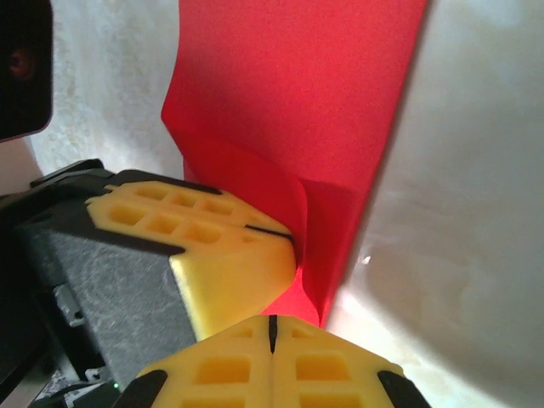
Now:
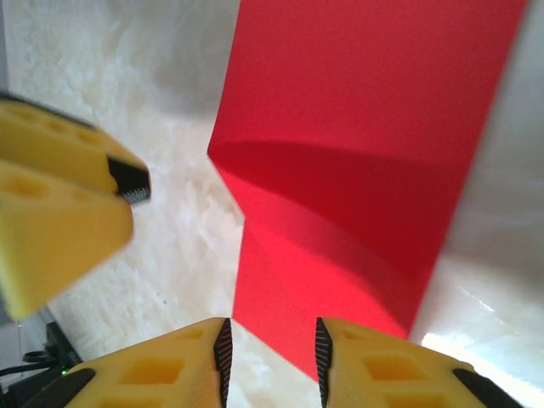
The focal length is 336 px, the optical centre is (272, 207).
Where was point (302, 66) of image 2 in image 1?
[188, 89]
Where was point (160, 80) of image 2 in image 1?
[106, 117]
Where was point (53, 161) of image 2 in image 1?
out of view
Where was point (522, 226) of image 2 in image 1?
[392, 242]
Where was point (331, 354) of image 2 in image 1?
on the gripper
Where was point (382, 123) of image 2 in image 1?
[256, 139]
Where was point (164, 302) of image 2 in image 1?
hidden
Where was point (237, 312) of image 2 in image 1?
hidden
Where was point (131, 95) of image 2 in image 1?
[94, 133]
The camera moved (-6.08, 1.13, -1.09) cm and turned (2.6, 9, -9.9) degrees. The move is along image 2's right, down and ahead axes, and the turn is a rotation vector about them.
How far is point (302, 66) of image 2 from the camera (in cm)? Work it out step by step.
Match in image 1: (188, 89)
Lens distortion: small
With the camera's turn undone = (188, 89) rotated by (-2.6, -9, 9.9) degrees = (153, 83)
Disparity in x = 153 - 302 = -149 px
Pixels from centre = 153 - 272 = -119 px
Depth = (focal length * move right - pixels from centre * move ahead) / disparity = (336 * (-6.08) - (-119) * (-1.09)) / (-149) = (-2042.88 - 129.71) / (-149) = -2172.59 / (-149) = 14.6 cm
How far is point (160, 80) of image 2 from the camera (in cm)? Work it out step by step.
Match in image 1: (106, 117)
Lens distortion: small
With the camera's turn undone = (106, 117) rotated by (-2.6, -9, 9.9) degrees = (56, 92)
Disparity in x = 56 - 160 = -104 px
Pixels from centre = 56 - 272 = -216 px
Depth = (focal length * move right - pixels from centre * move ahead) / disparity = (336 * (-6.08) - (-216) * (-1.09)) / (-104) = (-2042.88 - 235.44) / (-104) = -2278.32 / (-104) = 21.9 cm
